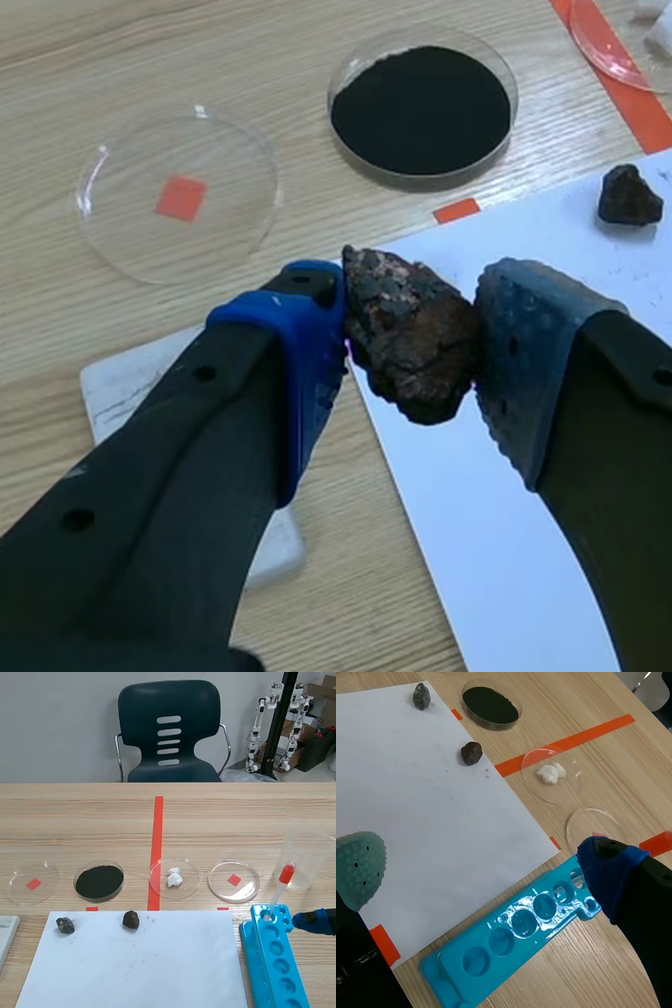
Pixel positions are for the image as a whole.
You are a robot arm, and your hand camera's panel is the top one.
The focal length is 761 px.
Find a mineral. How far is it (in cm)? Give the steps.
Pixel: (409, 334)
Opposite edges: (345, 335), (480, 335)
Apparent size = 480 - 345 = 135 px
True size ~ 2.4 cm
Distance from the camera = focal length * true size / apparent size = 761 * 2.4 / 135 = 13.5 cm
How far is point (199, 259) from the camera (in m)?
0.333
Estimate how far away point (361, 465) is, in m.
0.291
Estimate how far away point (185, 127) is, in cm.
36.4
